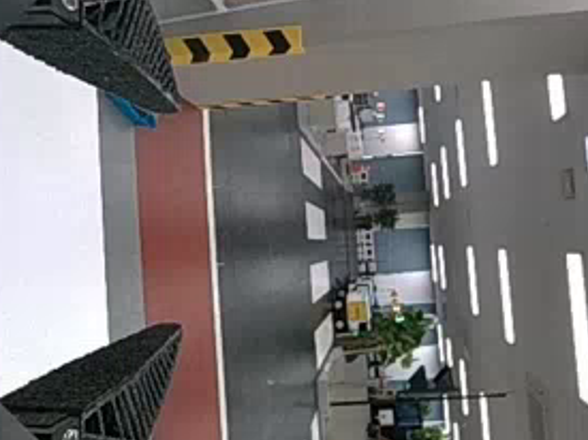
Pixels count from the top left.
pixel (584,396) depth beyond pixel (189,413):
96 cm
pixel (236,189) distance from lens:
375 cm
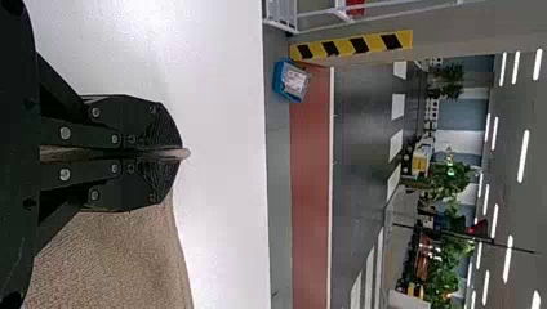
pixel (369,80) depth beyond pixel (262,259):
377 cm
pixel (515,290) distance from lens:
612 cm
